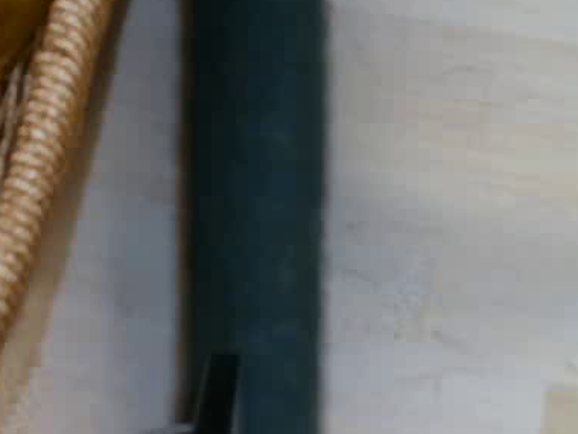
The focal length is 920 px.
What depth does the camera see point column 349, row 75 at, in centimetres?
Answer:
26.6 centimetres
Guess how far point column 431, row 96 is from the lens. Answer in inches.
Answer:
10.3 inches
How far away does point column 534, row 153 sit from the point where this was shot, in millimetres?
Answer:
255 millimetres
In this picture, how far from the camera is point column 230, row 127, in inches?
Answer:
10.3 inches
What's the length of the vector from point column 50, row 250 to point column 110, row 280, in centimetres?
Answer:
1.9 centimetres
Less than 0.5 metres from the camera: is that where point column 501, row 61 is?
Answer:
yes
